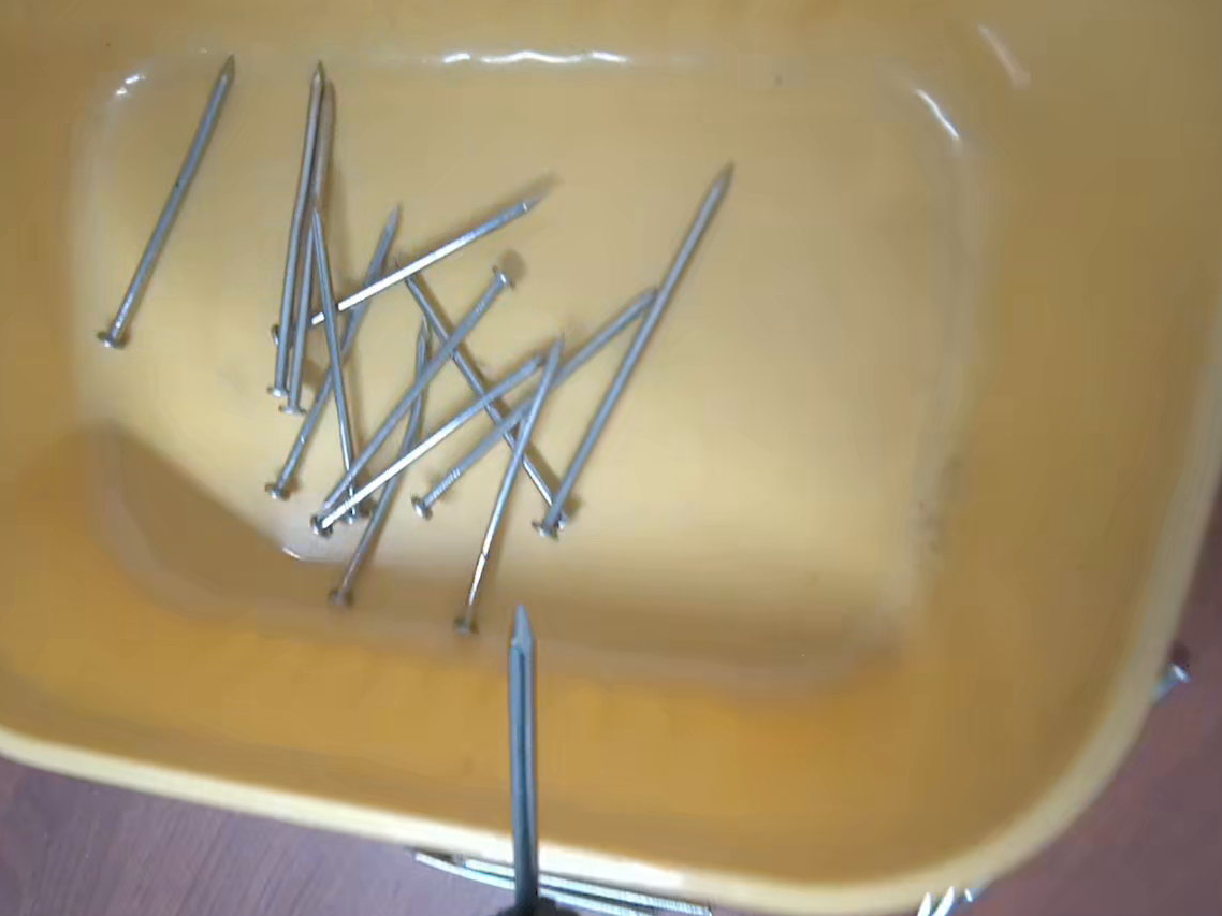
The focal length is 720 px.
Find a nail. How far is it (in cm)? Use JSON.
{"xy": [111, 335], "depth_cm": 19.7}
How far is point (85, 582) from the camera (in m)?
0.210
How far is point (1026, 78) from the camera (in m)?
0.138
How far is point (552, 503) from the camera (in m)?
0.186
